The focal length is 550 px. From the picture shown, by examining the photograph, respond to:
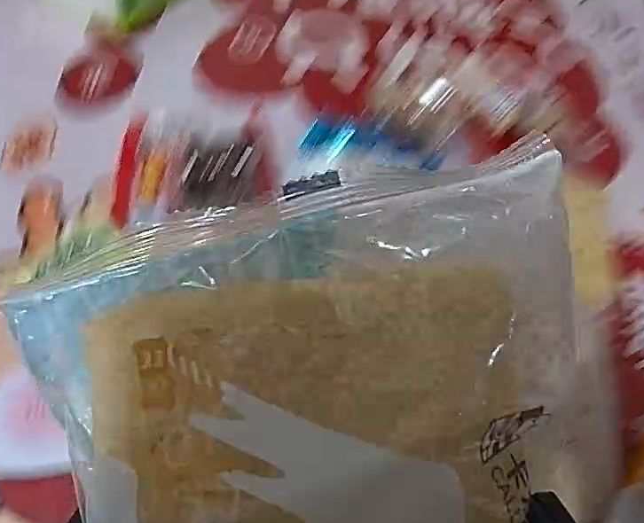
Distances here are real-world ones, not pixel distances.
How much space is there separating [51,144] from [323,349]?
274 millimetres

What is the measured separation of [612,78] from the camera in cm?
42.6

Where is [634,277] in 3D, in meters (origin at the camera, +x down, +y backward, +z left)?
(0.004, -0.321, -0.207)

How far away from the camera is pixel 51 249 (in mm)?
265

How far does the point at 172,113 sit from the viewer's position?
1.047 feet

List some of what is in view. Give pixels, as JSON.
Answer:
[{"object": "clear bread packet", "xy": [310, 426]}]

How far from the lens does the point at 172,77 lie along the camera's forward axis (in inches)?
13.15

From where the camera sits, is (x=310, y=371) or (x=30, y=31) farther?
(x=30, y=31)

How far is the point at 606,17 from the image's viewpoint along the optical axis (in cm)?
48.5

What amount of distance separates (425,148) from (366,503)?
277 mm

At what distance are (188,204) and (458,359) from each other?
0.219 m

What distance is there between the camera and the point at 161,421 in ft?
0.294

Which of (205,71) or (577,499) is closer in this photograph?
(577,499)

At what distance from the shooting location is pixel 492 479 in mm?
92

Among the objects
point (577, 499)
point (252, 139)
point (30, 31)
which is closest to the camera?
point (577, 499)

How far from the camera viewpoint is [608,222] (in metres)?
0.339

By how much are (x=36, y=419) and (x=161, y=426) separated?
0.176 meters

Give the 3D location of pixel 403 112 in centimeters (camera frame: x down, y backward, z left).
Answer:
(-9.9, -34.7, -5.3)
